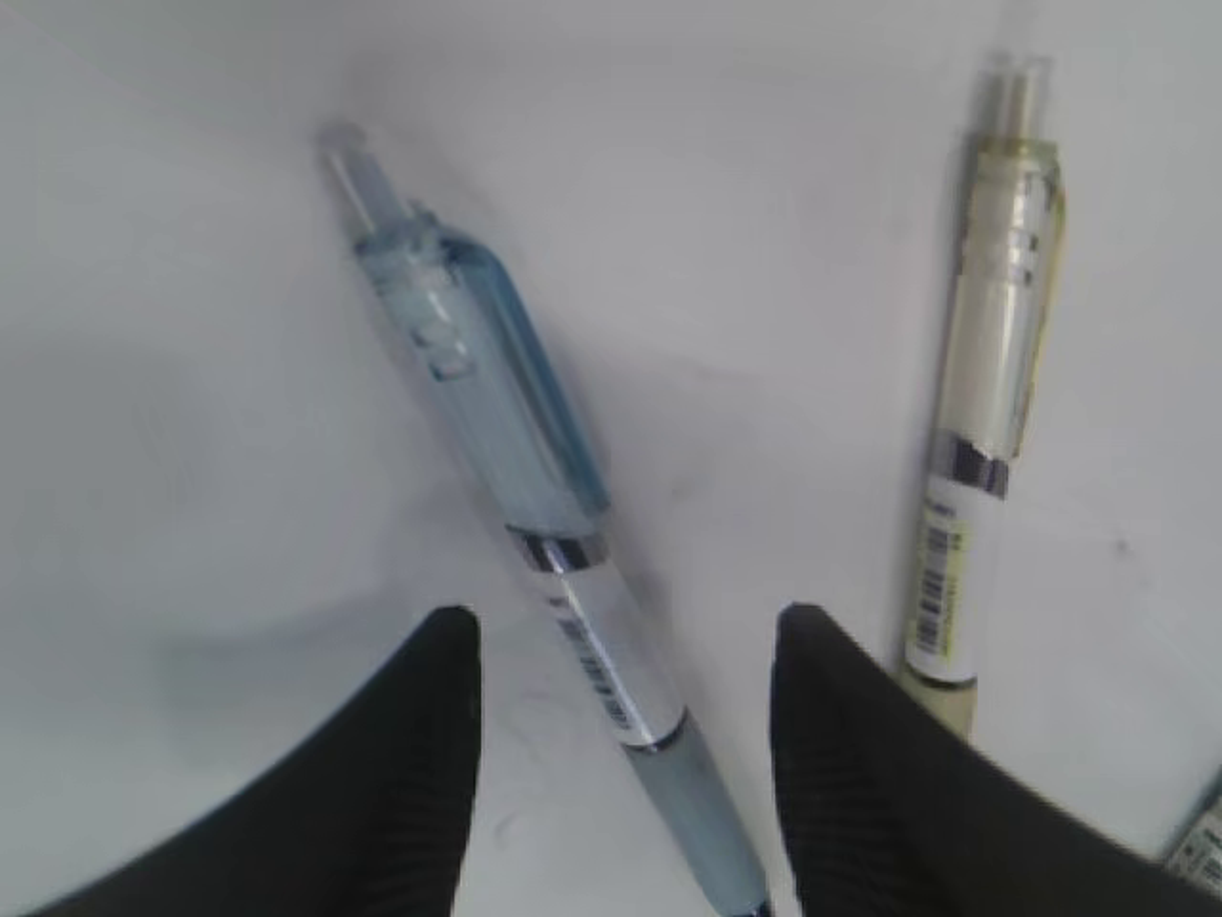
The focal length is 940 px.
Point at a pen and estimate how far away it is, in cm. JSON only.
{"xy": [447, 295], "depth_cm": 11.7}
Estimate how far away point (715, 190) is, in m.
0.126
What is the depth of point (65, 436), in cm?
11.5
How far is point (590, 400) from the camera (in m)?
0.130
